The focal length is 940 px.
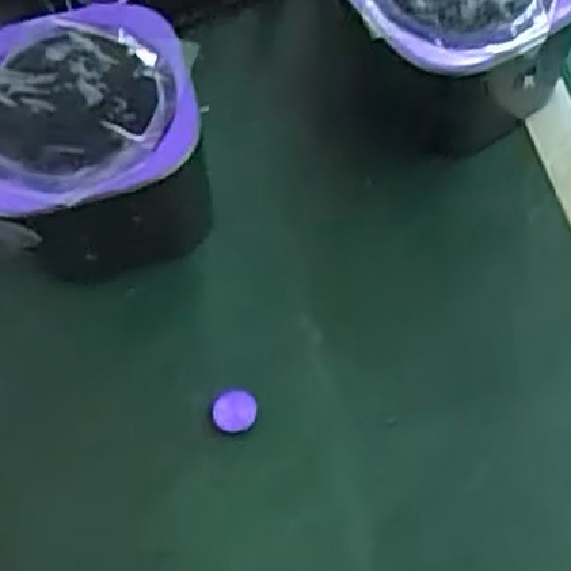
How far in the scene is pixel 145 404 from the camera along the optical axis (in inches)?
23.33

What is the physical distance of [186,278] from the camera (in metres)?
0.62

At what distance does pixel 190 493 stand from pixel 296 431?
0.07 meters

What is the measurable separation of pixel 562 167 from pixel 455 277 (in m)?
0.11

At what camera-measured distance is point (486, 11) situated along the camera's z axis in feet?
1.86

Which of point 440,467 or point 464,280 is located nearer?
point 440,467

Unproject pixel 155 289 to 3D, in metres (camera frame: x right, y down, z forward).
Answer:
(-0.083, 0.003, 0.618)

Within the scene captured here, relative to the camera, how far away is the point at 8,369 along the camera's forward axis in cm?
59.3

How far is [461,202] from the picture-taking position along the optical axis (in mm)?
626

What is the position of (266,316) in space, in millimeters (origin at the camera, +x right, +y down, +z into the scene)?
(-12, 20, 601)

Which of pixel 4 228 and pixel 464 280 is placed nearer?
pixel 4 228

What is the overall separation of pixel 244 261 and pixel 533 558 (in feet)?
0.86

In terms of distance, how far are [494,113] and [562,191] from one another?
0.231 ft

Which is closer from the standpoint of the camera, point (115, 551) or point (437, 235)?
point (115, 551)

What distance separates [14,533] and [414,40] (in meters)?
0.38

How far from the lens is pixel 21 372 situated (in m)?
0.59

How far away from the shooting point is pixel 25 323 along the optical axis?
0.59m

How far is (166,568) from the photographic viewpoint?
21.84 inches

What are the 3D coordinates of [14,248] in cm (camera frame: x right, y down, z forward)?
(-15.7, -2.1, 57.1)

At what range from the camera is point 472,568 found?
0.52 metres

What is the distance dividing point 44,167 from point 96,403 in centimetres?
14.8
